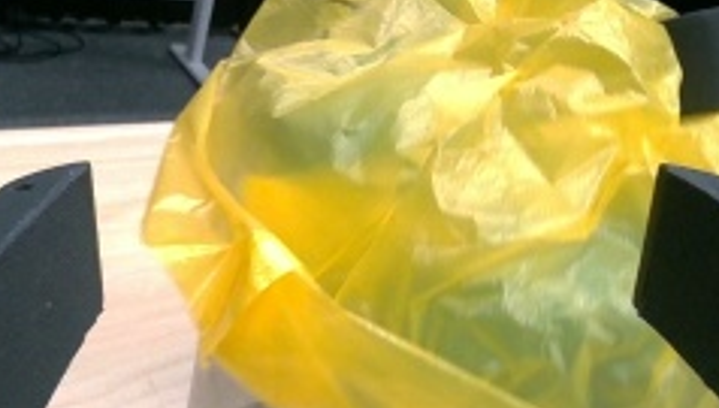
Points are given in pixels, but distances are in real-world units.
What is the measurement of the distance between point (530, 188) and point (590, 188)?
13 millimetres

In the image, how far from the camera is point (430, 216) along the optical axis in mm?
127

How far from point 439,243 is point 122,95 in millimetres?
1990

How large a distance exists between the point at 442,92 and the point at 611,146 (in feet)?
0.120

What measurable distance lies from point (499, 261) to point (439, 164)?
22 millimetres

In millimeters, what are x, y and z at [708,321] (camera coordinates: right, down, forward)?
(43, 14, 85)

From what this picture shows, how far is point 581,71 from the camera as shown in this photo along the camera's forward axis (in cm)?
14.4

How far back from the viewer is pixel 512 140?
136 mm

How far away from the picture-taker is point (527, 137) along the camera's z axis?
13.7 centimetres

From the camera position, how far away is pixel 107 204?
41.3cm

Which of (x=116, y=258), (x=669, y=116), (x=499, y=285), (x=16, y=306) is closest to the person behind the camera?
(x=16, y=306)

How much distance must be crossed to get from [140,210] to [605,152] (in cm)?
33.8

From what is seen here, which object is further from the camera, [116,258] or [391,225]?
[116,258]

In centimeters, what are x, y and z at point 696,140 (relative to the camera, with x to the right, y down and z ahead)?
(7.5, -1.5, 15.2)

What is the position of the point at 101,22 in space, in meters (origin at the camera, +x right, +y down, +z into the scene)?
(-0.958, -0.671, 2.322)

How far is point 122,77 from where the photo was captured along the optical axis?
2.041 meters

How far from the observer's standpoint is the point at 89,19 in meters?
2.298

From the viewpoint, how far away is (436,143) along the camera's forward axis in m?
0.132

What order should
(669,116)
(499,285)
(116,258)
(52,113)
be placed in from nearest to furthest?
1. (499,285)
2. (669,116)
3. (116,258)
4. (52,113)

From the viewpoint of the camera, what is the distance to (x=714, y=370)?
8.5 cm

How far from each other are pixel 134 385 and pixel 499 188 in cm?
24.0

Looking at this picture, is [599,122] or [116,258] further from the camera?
[116,258]

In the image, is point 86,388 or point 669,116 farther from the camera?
point 86,388
